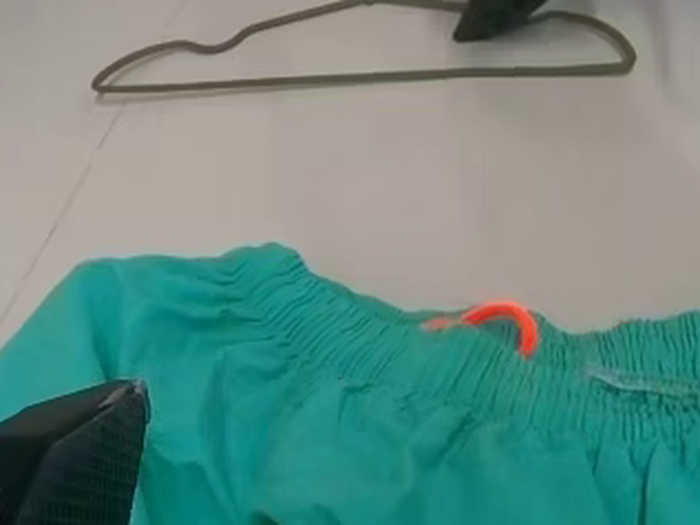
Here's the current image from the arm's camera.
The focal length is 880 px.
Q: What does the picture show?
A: A teal garment with a gathered elastic edge lies on a pale surface below a thin hanger, with a curved orange item poking out of the garment and dark gripper parts at the edges.
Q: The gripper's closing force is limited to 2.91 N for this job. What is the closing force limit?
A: The closing force limit is 2.91 N.
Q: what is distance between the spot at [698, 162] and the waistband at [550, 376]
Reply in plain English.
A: roughly 0.142 m
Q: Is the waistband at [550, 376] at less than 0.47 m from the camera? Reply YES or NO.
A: YES
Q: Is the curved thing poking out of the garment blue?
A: No, the curved thing poking out of the garment is orange.
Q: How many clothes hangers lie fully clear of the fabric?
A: There is one hanger lying clear of the fabric.
